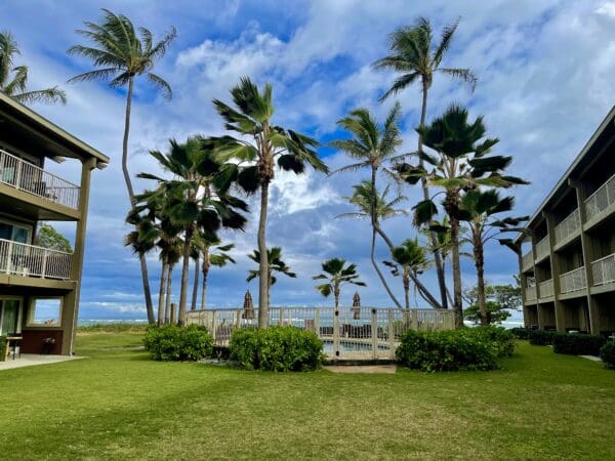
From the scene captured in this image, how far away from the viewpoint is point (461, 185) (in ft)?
53.3

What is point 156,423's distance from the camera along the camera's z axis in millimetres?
6473

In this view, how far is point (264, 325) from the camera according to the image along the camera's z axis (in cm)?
1483

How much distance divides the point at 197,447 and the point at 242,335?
8.11 m

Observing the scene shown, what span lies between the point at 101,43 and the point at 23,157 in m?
9.36

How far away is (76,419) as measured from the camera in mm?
6609

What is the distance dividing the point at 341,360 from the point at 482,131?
9032mm

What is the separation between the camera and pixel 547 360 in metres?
15.8

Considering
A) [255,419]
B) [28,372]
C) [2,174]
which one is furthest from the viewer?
[2,174]

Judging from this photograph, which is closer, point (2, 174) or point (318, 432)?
point (318, 432)

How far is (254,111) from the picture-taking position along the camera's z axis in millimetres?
16250

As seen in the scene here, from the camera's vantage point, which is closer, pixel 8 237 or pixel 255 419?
pixel 255 419

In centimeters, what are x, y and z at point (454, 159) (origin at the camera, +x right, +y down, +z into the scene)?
(539, -261, 1698)

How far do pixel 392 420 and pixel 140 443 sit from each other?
11.4 ft

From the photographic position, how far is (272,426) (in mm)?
6395

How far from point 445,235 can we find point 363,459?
22863mm

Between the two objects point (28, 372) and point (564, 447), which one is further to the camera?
point (28, 372)

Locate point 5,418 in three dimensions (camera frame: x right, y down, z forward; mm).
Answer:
(-4324, 2694, 6645)

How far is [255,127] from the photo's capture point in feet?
54.4

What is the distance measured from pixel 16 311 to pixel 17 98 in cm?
1562

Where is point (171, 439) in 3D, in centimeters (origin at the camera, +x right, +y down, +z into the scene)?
(-167, 258, 570)

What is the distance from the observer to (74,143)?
18.4 metres

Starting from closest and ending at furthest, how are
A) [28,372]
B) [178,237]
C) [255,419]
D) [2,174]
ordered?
[255,419], [28,372], [2,174], [178,237]
